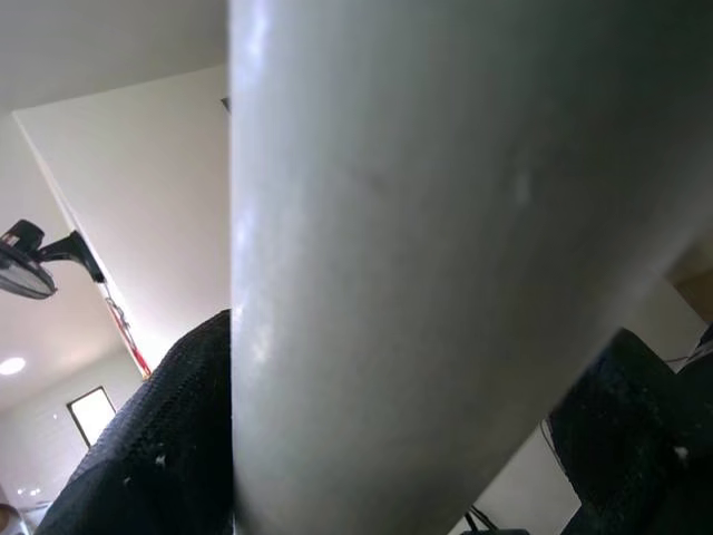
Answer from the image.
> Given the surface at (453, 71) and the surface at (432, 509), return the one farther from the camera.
the surface at (432, 509)
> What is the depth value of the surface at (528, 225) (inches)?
2 inches
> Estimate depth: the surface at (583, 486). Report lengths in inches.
3 inches
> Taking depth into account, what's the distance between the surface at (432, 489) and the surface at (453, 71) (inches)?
2 inches
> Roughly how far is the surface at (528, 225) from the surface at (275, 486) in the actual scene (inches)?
2 inches
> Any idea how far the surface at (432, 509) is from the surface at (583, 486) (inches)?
1 inch
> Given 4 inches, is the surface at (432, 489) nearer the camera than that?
yes
